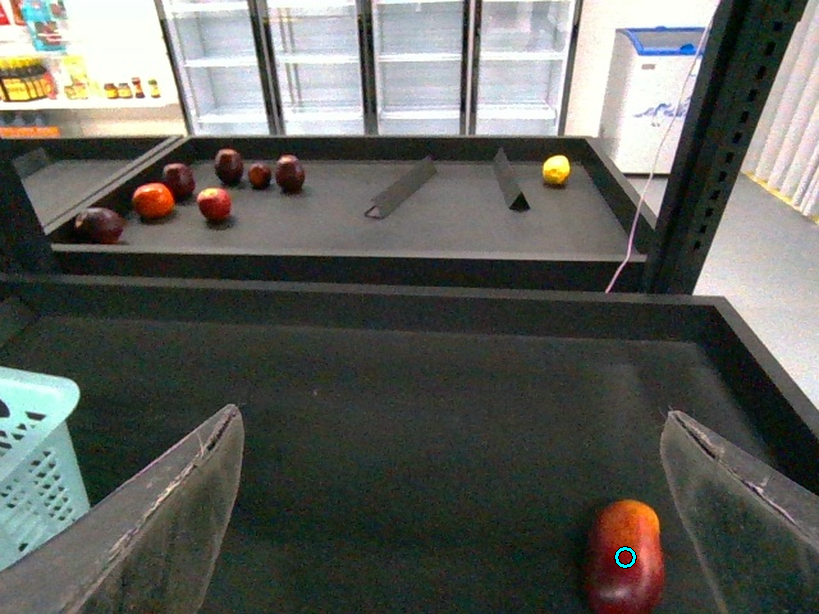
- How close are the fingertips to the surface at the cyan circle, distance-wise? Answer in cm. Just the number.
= 44.1
